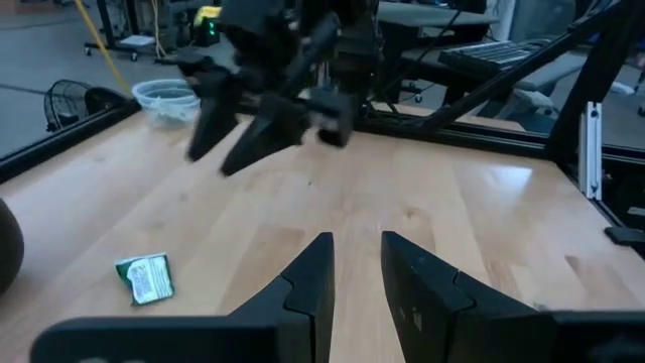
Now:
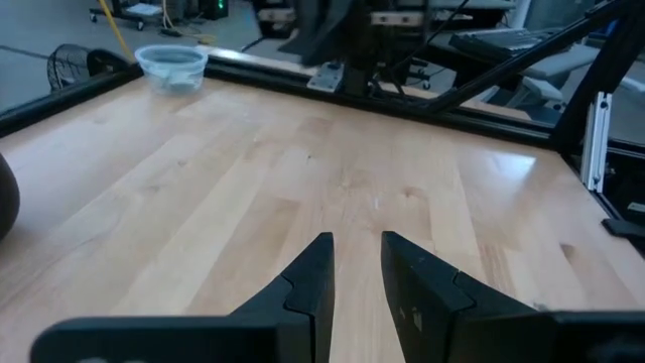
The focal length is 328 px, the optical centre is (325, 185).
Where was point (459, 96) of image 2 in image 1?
[452, 112]
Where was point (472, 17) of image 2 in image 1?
[454, 32]
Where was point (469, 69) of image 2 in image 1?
[459, 82]
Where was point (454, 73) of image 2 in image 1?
[444, 87]
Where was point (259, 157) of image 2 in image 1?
[260, 186]
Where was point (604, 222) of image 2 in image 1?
[606, 231]
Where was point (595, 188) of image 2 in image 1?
[594, 196]
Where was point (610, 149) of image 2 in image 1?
[604, 156]
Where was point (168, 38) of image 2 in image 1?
[162, 67]
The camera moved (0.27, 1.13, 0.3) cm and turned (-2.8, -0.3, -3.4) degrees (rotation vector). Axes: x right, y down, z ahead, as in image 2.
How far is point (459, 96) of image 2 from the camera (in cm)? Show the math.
Same point in image 1: (452, 112)
Lens distortion: small
Without the rotation = (452, 112) rotated by (2.8, 0.3, 3.4) degrees = (460, 103)
Disparity in y = 103 − 96 = 7 px, too small to triangulate
Depth by eye ≈ 54.6 cm
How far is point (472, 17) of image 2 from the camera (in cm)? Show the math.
Same point in image 1: (454, 32)
Lens distortion: small
Without the rotation = (454, 32) rotated by (2.8, 0.3, 3.4) degrees = (469, 20)
Disparity in x = 469 − 472 = -3 px, too small to triangulate
Depth by eye ≈ 101.9 cm
